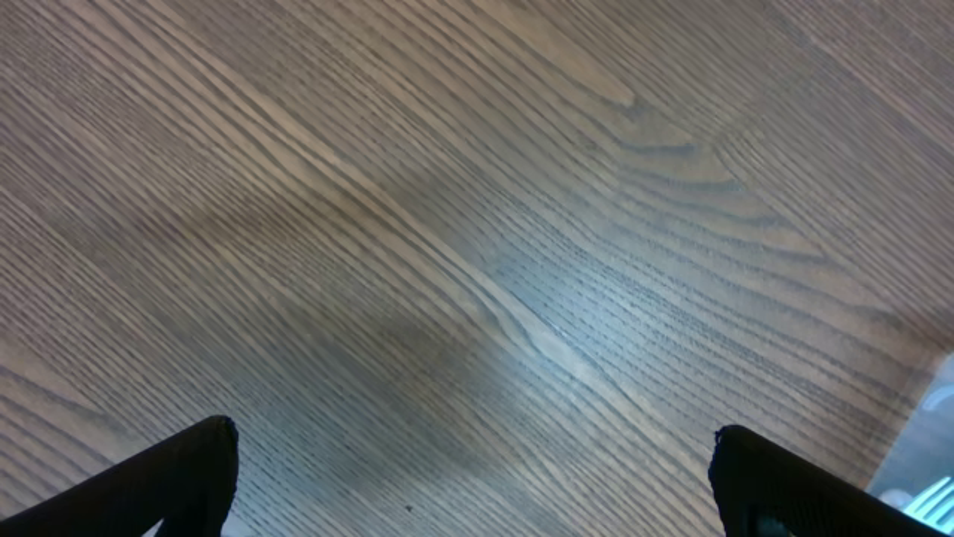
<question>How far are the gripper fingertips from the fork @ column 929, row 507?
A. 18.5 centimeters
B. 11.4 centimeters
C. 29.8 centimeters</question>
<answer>C. 29.8 centimeters</answer>
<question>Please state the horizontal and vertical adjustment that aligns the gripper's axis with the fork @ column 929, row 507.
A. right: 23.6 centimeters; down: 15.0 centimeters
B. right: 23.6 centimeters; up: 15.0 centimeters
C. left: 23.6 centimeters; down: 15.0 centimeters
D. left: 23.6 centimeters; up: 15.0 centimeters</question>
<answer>A. right: 23.6 centimeters; down: 15.0 centimeters</answer>
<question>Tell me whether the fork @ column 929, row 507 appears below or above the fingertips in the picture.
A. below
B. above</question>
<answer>A. below</answer>
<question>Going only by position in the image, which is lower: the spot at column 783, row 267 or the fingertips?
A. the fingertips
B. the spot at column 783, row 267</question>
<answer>A. the fingertips</answer>
